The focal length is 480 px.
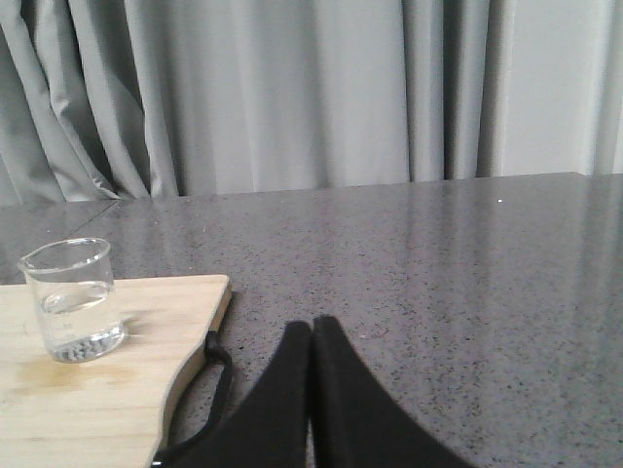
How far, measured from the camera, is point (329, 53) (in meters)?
0.66

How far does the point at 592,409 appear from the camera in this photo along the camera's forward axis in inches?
9.65

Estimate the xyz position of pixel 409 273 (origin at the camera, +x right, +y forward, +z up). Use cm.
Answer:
(8.1, 41.2, -4.3)

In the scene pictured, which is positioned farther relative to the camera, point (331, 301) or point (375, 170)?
point (375, 170)

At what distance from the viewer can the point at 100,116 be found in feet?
2.16

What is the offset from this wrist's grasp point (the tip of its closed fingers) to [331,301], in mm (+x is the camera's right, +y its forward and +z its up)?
(12, 256, -29)

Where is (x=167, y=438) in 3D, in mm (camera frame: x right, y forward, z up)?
(-74, 243, -108)

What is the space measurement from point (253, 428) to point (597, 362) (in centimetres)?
27.9

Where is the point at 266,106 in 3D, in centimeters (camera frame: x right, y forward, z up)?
(-6.9, 67.1, 16.4)

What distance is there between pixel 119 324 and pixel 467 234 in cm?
34.2

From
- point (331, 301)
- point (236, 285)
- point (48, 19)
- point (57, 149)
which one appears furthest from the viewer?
point (57, 149)

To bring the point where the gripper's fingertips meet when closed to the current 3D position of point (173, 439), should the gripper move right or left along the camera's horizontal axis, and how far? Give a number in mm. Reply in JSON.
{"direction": "left", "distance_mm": 72}

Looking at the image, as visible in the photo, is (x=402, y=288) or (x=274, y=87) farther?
(x=274, y=87)

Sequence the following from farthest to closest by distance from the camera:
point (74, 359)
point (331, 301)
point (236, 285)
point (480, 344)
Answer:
point (236, 285) → point (331, 301) → point (480, 344) → point (74, 359)

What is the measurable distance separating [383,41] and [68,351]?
0.53 m

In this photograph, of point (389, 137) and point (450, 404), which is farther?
point (389, 137)

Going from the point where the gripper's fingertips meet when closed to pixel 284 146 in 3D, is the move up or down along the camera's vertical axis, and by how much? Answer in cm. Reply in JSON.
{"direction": "up", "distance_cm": 14.4}

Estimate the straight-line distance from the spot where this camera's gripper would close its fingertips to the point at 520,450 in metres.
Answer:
0.16

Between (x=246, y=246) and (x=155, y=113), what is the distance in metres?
0.28

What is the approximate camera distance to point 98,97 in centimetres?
64.9

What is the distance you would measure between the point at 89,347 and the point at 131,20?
48.9 centimetres

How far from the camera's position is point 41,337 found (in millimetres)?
312

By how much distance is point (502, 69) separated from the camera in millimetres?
660

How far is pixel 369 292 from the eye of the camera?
38.3 cm

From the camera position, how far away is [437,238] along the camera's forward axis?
48.5 cm

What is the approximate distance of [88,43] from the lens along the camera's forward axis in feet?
2.05

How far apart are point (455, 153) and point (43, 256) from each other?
56.7cm
